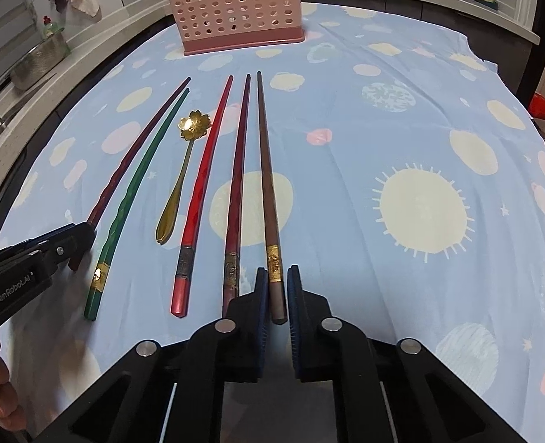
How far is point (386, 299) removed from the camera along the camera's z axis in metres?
0.11

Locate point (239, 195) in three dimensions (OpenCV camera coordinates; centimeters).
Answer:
(-2.1, -1.6, 15.8)

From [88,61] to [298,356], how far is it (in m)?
0.61

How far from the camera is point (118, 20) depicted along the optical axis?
0.54 metres

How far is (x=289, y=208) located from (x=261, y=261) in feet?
0.12

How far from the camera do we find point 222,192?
162 millimetres

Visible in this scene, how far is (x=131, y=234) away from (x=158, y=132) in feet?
0.35

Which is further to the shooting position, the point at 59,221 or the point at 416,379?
the point at 59,221

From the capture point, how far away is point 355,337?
0.07 m

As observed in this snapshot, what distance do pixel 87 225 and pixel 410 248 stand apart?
208 millimetres

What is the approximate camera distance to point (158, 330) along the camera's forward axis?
0.395 ft

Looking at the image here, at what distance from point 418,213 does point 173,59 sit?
38.6cm

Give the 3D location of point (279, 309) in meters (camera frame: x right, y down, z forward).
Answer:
(0.003, 0.043, 0.119)

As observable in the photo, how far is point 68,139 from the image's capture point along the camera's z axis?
0.828 ft

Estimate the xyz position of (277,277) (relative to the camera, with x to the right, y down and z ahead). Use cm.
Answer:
(0.3, 2.8, 12.8)

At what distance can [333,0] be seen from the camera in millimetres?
509

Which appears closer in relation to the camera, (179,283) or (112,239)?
(179,283)

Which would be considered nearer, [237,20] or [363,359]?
[363,359]

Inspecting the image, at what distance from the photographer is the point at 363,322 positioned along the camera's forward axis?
0.11 metres

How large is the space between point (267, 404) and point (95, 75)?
0.62 m

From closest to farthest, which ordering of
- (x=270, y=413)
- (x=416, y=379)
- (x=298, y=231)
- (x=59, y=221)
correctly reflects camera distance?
(x=416, y=379)
(x=270, y=413)
(x=298, y=231)
(x=59, y=221)

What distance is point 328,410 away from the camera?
9.1 cm

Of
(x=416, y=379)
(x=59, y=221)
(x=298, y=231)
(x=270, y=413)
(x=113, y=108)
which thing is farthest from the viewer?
(x=113, y=108)
